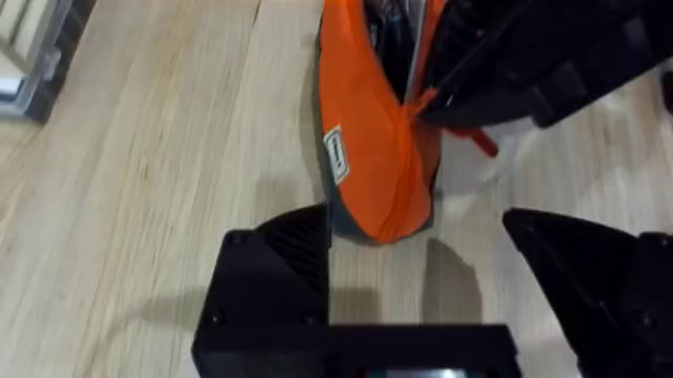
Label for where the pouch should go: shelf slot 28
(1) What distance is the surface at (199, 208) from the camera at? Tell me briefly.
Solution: It's about 297 mm away.
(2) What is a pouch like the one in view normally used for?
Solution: Holding pens or other small items
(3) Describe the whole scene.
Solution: An orange and dark grey pouch sits partly open on a light wood-grain surface, with some items visible inside. Black gripper parts reach in from the right and the bottom of the view, and one is right by the pouch's zipper. Part of a clear container with pale contents shows in the top left corner.
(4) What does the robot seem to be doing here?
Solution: Opening or closing a zipped pouch
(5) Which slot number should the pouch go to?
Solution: Slot 28
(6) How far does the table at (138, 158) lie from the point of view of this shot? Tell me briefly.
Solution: Close to 303 mm.
